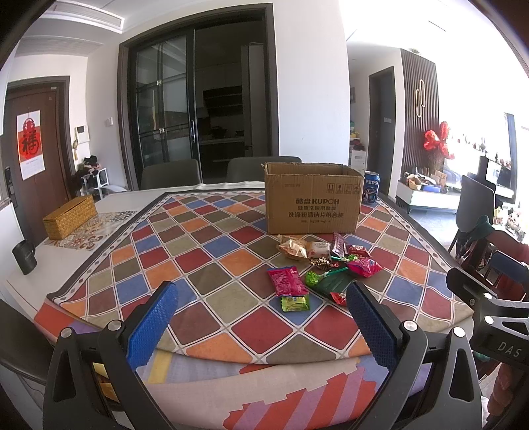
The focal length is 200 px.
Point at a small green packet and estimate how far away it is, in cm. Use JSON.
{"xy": [295, 303], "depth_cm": 29.0}
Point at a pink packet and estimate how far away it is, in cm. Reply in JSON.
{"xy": [287, 281], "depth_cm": 33.0}
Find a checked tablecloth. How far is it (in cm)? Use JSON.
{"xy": [212, 251], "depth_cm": 44.3}
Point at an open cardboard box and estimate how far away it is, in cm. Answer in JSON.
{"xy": [311, 198], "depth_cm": 44.4}
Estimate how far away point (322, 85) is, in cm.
128.1
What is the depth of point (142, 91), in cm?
141.9
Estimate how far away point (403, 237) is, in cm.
45.2
